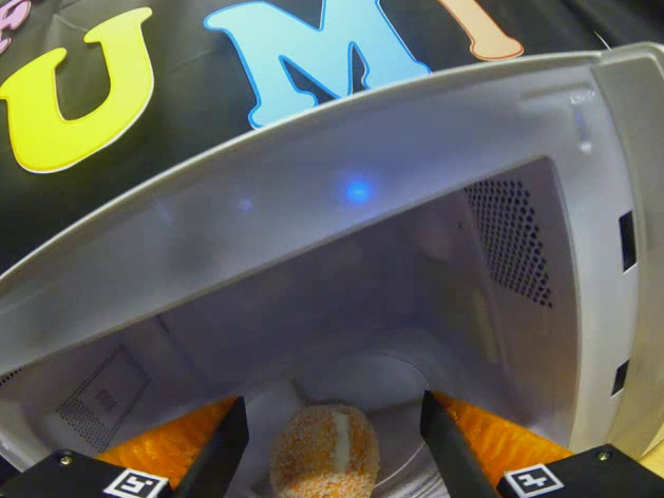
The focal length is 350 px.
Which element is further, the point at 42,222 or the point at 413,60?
the point at 413,60

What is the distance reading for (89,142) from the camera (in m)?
0.382

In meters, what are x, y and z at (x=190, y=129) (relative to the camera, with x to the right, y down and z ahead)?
(-0.200, -0.195, 0.424)

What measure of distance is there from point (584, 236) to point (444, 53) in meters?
0.602

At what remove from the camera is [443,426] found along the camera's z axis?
4.33 inches

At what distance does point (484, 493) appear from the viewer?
0.061m

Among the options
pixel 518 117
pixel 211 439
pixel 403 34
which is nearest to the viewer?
pixel 518 117

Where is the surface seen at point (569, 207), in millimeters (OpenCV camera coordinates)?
(69, -15, 81)

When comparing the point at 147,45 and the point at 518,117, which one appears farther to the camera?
the point at 147,45

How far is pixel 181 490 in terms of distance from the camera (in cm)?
6.2

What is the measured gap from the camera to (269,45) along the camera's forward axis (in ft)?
1.436

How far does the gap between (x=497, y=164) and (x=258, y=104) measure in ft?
1.479

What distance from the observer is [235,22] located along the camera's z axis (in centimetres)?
42.0

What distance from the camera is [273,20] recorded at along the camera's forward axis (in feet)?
1.421

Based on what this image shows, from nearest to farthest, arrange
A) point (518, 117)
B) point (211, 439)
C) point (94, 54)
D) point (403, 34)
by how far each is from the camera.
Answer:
point (518, 117)
point (211, 439)
point (94, 54)
point (403, 34)

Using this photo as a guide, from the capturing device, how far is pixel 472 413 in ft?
0.374

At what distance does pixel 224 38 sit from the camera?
419 mm

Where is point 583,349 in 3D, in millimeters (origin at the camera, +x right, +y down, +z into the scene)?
(92, 40, 93)

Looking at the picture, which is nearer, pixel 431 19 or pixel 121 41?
pixel 121 41

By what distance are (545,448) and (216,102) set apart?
0.529m

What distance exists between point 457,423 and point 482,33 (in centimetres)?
74.8

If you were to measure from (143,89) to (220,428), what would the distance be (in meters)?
0.513
